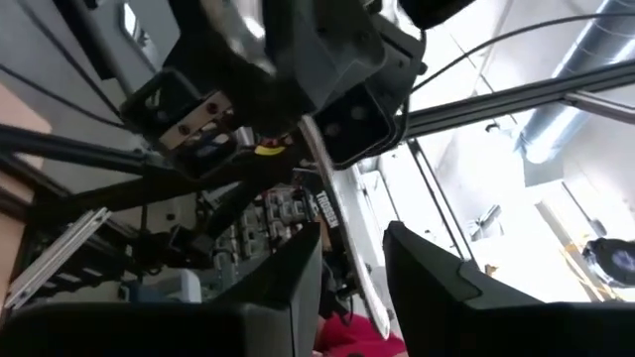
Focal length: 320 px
Operator: Tell me how far it is between the spot at pixel (x=507, y=129) and the spot at pixel (x=519, y=265).
A. 3.9 ft
B. 7.3 ft
Robot: A. 3.9 ft
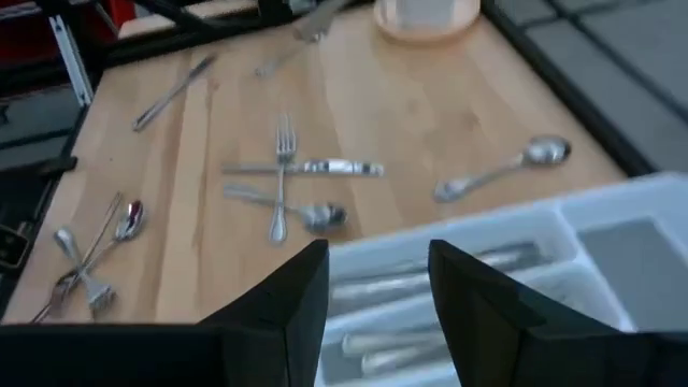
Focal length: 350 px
Operator: Tell me how far it is between the spot at pixel (x=330, y=138) and the spot at pixel (x=630, y=241).
A. 0.6 ft
B. 1.2 ft
Robot: B. 1.2 ft
